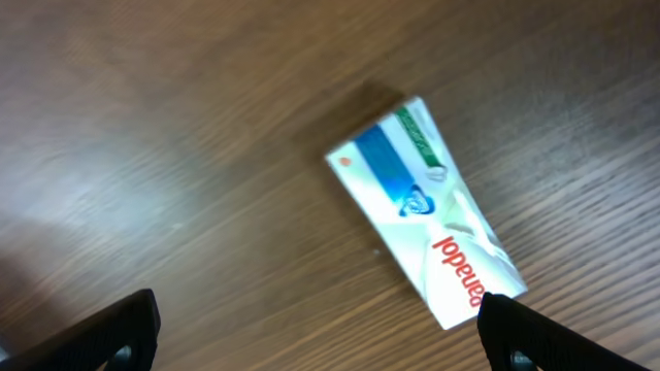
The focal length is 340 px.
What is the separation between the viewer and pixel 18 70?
17.6 centimetres

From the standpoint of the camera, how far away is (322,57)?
169 millimetres

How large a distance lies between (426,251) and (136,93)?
0.173 meters

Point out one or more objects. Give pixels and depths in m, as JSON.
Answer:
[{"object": "white Panadol carton", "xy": [425, 210], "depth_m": 0.159}]

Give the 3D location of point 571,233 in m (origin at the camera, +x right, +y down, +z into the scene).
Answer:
(0.141, 0.028, 0.191)

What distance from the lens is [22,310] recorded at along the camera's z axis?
21.9cm

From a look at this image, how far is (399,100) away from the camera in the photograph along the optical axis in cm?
17.3

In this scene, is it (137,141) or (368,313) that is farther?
(368,313)

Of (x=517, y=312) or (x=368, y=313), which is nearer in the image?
(x=517, y=312)

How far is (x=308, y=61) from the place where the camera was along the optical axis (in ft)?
0.556

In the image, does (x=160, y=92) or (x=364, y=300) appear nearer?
(x=160, y=92)

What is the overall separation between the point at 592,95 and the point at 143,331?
21.8cm

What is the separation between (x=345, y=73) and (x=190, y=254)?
14.0cm

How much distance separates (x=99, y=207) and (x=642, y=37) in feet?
0.991

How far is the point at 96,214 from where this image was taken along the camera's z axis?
0.198 meters

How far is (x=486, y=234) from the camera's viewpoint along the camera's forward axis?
6.40 inches

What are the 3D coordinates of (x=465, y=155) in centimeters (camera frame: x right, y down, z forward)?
(7.5, -1.6, 18.0)

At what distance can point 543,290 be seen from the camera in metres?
0.202
